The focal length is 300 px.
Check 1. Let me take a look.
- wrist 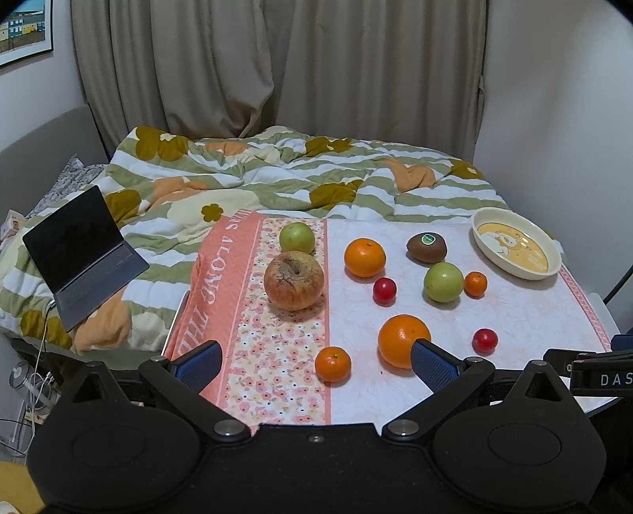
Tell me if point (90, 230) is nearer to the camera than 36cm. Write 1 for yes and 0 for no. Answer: 0
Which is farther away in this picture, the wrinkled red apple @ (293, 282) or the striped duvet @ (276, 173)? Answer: striped duvet
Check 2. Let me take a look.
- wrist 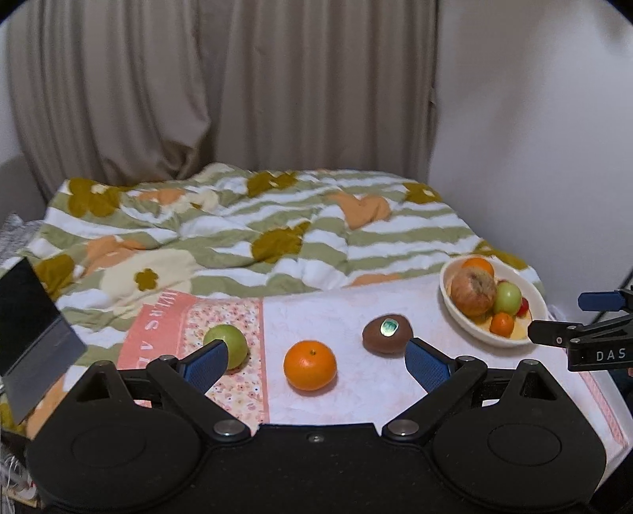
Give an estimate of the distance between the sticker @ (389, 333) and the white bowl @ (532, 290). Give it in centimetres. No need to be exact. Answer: 30
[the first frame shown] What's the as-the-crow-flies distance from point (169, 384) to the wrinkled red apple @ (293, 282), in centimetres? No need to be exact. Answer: 25
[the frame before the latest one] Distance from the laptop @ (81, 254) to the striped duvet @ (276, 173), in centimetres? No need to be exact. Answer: 70
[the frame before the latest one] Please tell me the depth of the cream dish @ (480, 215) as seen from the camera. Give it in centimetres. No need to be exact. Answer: 50
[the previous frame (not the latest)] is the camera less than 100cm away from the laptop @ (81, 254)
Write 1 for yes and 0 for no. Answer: 1
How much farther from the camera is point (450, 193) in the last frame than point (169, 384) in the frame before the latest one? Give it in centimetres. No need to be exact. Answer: 119
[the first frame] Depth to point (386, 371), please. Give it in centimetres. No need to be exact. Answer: 30
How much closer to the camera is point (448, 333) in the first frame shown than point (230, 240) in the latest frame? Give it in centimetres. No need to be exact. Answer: 50
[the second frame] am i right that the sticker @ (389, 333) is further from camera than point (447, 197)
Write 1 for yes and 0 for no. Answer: 0
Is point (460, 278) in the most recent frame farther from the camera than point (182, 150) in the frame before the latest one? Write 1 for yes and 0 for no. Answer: 0
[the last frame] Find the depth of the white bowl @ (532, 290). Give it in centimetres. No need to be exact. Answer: 41
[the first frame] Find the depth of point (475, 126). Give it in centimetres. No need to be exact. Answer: 126
